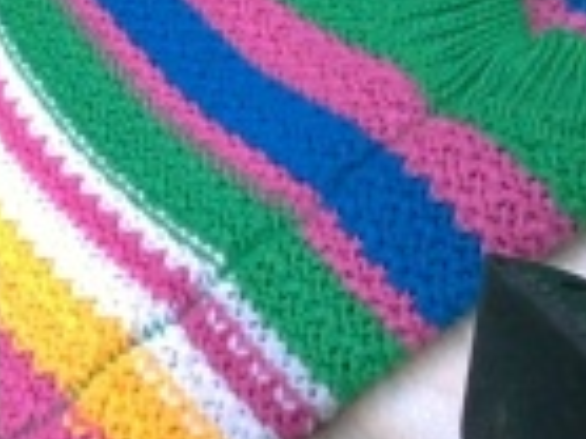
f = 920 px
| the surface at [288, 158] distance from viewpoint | 6.4 in |
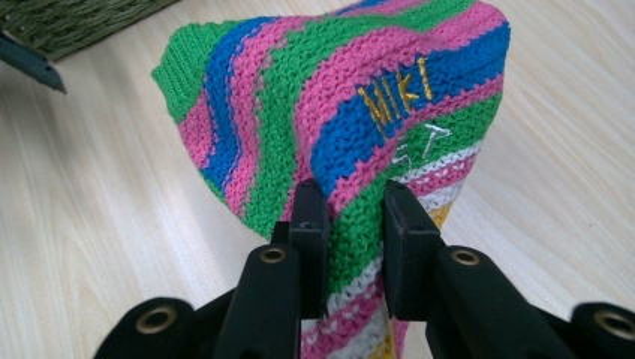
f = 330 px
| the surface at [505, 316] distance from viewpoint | 2.0 in |
